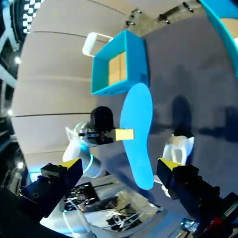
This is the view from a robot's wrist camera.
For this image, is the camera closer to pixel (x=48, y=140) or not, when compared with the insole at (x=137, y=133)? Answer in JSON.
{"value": false}
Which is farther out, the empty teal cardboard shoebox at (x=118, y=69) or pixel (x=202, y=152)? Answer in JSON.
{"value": "empty teal cardboard shoebox at (x=118, y=69)"}
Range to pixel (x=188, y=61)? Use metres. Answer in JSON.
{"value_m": 0.302}
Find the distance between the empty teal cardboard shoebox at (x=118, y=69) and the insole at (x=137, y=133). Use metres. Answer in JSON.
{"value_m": 0.576}
